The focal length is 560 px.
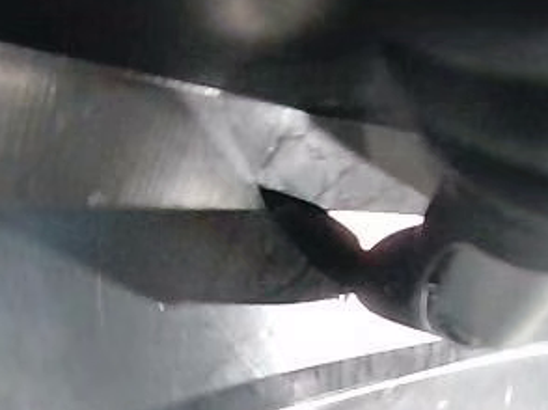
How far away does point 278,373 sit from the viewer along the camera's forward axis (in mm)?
95

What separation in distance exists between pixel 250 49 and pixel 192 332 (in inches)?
1.66

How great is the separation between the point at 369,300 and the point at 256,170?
3.1cm

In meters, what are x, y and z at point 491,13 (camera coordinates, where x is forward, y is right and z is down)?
(0.059, 0.019, -0.017)

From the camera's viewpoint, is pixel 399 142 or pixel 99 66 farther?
pixel 399 142

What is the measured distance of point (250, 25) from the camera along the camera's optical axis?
0.071 metres

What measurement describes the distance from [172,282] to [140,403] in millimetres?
19

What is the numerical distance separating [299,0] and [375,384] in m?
0.072

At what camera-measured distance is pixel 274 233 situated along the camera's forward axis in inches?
3.90

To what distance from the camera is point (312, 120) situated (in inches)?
3.92

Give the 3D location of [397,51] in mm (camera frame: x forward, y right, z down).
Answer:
(67, 13, -16)

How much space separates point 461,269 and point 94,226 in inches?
2.08

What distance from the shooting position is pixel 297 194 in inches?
4.02

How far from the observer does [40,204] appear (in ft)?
0.241

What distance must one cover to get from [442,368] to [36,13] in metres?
0.101

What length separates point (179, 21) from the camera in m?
0.068

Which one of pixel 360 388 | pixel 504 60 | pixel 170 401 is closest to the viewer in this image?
pixel 504 60

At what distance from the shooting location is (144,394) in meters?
0.080

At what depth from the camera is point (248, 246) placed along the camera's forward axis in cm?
9.5

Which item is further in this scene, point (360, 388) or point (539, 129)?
point (360, 388)

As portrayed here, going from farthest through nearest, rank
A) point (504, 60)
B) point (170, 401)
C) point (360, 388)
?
point (360, 388)
point (170, 401)
point (504, 60)

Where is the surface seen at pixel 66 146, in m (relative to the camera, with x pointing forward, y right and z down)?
(0.075, -0.028, -0.008)

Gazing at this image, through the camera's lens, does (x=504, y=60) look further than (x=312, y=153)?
No
